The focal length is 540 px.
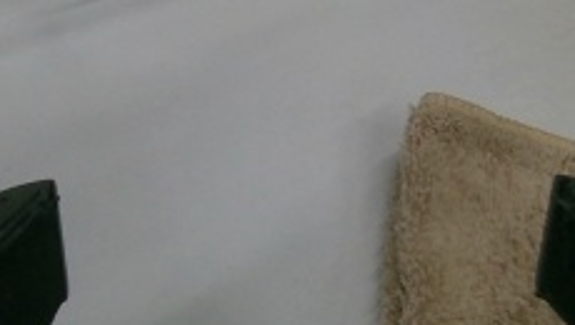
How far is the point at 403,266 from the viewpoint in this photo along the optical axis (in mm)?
152

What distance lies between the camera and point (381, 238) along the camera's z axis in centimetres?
16.9

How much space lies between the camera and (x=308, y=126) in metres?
0.192

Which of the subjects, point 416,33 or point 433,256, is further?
point 416,33

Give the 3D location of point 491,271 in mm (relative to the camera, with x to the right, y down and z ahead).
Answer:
(56, 30, 153)

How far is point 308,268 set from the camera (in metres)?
0.158

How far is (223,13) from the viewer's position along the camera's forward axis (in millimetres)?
221

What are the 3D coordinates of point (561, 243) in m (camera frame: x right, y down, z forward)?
(0.044, 0.013, 0.090)

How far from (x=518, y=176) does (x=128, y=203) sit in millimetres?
120

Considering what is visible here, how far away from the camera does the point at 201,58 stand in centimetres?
20.3

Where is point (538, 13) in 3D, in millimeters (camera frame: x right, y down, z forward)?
(115, -69, 260)

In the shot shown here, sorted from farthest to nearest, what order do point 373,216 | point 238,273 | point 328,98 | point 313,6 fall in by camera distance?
point 313,6 > point 328,98 > point 373,216 > point 238,273

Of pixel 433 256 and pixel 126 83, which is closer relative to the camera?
pixel 433 256

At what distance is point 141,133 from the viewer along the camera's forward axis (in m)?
0.177

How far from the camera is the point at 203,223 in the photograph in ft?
0.527

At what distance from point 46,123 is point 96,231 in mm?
44

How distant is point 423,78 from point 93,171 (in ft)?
0.427

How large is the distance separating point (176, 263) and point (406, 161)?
76mm

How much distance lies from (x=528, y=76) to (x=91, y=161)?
0.575 ft

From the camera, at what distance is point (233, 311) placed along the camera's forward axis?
0.146 m

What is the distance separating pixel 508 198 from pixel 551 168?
2.3cm

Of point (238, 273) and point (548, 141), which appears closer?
point (238, 273)

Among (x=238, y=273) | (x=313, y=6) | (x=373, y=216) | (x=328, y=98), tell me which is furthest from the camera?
(x=313, y=6)
